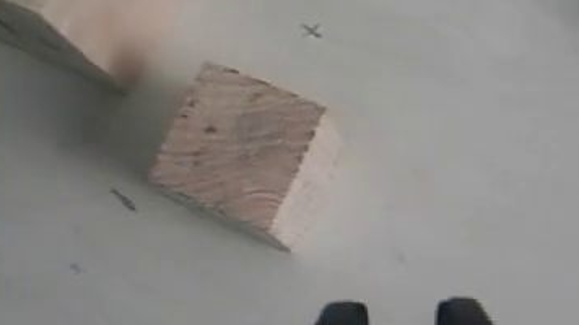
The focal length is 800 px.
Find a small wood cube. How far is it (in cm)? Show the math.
Pixel: (249, 151)
Endpoints: (220, 216), (283, 89)
Size in pixels = sqrt((283 - 220)**2 + (216 - 89)**2) = 142 px
Actual size ~ 5.0 cm
Depth = focal length * actual size / size in pixels = 800 * 5.0 / 142 = 28.2 cm
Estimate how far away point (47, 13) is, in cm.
27.7
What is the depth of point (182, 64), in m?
0.346
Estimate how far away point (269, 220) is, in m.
0.274
